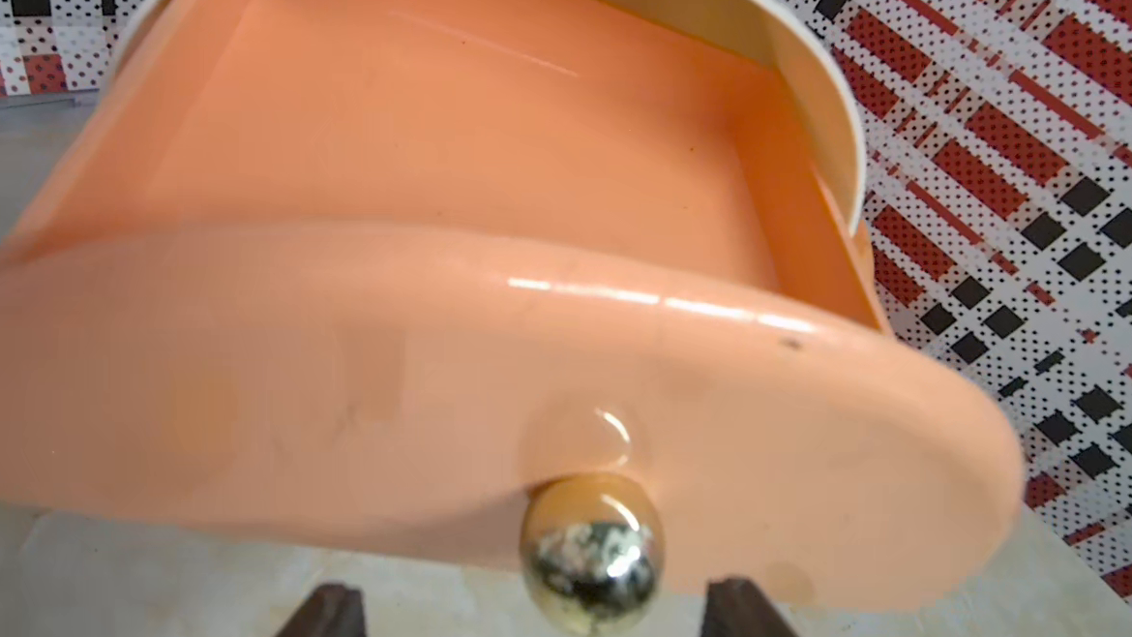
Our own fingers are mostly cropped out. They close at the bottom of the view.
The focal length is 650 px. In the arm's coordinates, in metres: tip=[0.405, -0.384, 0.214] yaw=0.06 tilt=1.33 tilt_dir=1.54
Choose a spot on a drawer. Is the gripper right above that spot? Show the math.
Drawer: at (443, 382)
Spot straight below the gripper: (528, 620)
Offset right in the picture ≈ -0.022 m
Offset up in the picture ≈ 0.013 m
Picture right, in the arm's axes = (cos(yaw), sin(yaw)) = (cos(0.06), sin(0.06)) = (0.998, 0.060)
Picture up, in the arm's axes = (-sin(yaw), cos(yaw)) = (-0.060, 0.998)
Move = offset right * picture right + offset up * picture up = -0.022 * (0.998, 0.060) + 0.013 * (-0.060, 0.998) = (-0.023, 0.012) m
Target = tip + move = (0.405, -0.384) + (-0.023, 0.012) = (0.382, -0.372) m
Distance to move = sqrt((-0.023)^2 + 0.012^2) = 0.026 m
Lined up (within 0.02 m)? 0.026 >= 0.02, so no
